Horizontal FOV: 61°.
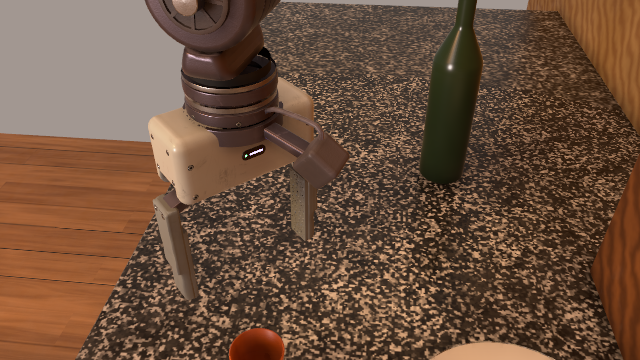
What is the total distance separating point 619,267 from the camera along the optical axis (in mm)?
628

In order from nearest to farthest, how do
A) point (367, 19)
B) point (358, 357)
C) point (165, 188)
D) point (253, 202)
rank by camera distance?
1. point (358, 357)
2. point (253, 202)
3. point (367, 19)
4. point (165, 188)

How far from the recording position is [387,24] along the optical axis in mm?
1400

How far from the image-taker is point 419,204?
2.700 ft

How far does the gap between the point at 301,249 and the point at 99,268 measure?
4.738 feet

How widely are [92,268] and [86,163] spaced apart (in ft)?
2.285

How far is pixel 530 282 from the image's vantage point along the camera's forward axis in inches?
27.45

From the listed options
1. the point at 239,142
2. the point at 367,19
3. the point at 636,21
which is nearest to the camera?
the point at 239,142

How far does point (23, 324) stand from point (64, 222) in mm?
498

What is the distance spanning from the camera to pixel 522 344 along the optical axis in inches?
24.51

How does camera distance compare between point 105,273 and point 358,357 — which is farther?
point 105,273

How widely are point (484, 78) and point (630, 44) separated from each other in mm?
273

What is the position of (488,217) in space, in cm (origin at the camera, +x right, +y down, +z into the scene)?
(24.8, 5.5, 79.8)

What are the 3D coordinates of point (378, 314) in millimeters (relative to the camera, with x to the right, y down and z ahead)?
(71, 163, 658)

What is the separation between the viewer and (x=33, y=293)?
1.860 m

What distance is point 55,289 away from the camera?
1.874 m

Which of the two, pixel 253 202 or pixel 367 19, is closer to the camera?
pixel 253 202

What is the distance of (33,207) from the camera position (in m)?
2.225

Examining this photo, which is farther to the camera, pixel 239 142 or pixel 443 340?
pixel 443 340

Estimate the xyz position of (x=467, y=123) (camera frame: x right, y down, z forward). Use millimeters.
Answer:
(217, -83, 799)

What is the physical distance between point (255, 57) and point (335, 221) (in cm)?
44.3

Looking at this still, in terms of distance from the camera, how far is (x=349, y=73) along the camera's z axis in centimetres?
117.7

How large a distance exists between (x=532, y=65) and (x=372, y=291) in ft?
2.510
